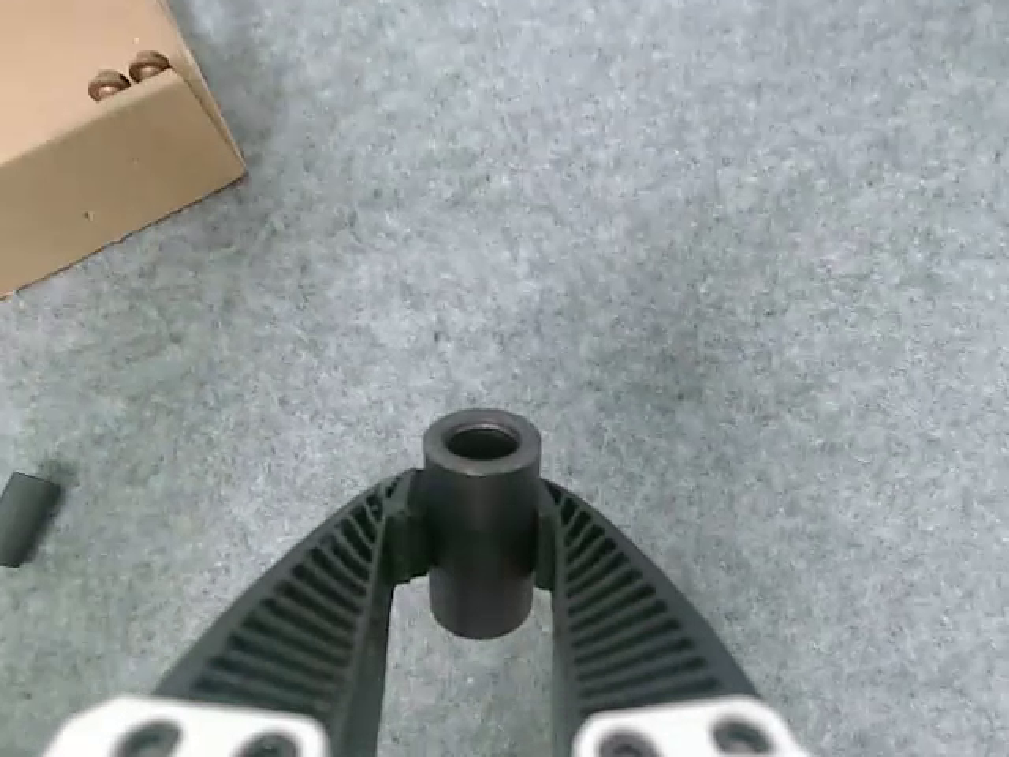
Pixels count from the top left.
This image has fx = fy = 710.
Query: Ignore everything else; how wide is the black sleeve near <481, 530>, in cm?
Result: 2.1 cm
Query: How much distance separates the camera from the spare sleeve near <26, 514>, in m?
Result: 0.276 m
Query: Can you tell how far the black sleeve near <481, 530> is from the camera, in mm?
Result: 120 mm
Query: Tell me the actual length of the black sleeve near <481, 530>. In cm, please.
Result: 4.3 cm
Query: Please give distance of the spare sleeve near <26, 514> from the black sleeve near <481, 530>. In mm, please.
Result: 243 mm
